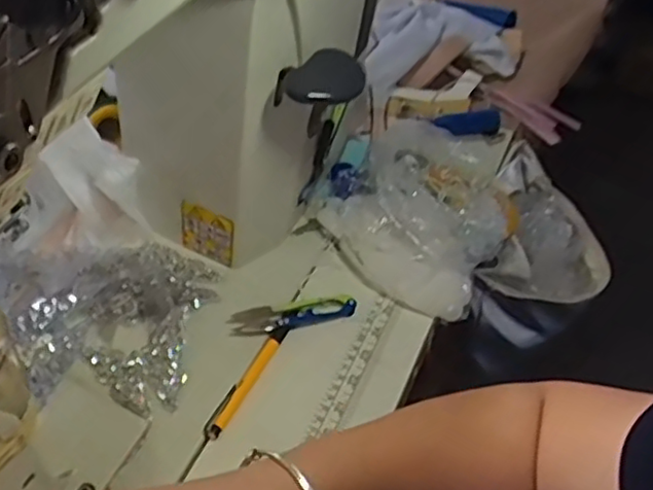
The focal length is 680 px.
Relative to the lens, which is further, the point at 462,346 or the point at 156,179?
the point at 462,346

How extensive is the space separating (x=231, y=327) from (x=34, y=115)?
0.33 m

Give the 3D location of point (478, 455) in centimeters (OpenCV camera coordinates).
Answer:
(7.9, 11.0, 35.9)

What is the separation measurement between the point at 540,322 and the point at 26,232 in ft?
1.56

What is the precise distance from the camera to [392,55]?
2.624 ft

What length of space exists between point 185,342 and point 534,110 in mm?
484

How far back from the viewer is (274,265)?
606 millimetres

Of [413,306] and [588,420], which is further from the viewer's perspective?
[413,306]

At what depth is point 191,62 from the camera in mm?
457

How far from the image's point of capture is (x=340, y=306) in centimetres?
56.6

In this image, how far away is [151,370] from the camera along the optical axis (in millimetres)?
498

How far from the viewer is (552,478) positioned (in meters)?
0.36

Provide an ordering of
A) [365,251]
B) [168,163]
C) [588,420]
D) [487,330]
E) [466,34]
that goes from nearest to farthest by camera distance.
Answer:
[588,420] → [168,163] → [365,251] → [487,330] → [466,34]

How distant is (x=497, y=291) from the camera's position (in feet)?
2.04

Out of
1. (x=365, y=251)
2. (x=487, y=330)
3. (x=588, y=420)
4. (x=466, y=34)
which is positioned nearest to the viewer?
(x=588, y=420)

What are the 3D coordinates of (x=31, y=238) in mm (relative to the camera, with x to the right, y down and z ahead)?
(-245, -6, 550)

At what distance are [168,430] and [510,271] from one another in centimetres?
33.3

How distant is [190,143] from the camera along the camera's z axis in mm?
502

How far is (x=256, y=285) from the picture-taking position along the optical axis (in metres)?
0.59

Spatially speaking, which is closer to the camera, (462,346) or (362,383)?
(362,383)

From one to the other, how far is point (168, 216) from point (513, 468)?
0.36 metres

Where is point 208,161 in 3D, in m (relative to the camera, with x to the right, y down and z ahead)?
(-0.089, -0.063, 0.509)

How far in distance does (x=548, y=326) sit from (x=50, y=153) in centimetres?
49.1
